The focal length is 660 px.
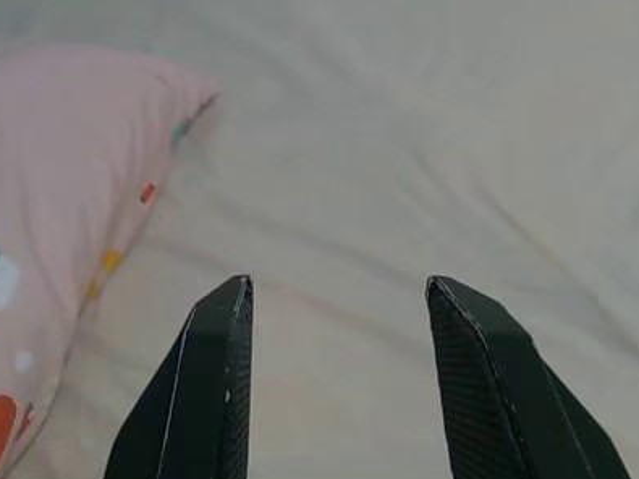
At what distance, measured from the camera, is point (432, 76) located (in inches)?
24.34

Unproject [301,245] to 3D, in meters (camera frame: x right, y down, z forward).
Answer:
(-0.014, 0.004, 0.484)

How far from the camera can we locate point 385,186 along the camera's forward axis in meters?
0.53

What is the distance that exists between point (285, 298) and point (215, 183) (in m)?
0.13

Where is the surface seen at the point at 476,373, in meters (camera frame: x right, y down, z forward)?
(0.020, 0.017, 0.088)

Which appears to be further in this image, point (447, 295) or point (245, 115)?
point (245, 115)

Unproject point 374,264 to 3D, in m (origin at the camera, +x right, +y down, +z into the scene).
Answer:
(0.038, 0.017, 0.473)

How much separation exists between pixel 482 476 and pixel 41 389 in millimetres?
334

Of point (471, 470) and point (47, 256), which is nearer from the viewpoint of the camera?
point (471, 470)

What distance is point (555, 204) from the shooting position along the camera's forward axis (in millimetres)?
514

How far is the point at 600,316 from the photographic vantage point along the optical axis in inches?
17.63

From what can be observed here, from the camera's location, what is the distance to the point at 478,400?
8.7 cm

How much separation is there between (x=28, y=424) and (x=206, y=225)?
19.2 centimetres

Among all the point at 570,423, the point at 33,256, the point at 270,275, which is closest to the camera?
the point at 570,423

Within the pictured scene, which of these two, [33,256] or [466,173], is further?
[466,173]

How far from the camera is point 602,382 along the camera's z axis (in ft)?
1.37

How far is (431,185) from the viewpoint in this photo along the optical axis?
1.727ft

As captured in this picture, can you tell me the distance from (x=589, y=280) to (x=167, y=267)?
0.969 ft

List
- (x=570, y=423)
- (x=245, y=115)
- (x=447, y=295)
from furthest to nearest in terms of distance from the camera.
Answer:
1. (x=245, y=115)
2. (x=447, y=295)
3. (x=570, y=423)

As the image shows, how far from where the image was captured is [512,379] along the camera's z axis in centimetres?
8.2

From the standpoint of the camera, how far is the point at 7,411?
335 mm

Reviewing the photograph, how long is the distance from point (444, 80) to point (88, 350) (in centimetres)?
39.4

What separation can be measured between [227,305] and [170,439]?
0.091 feet
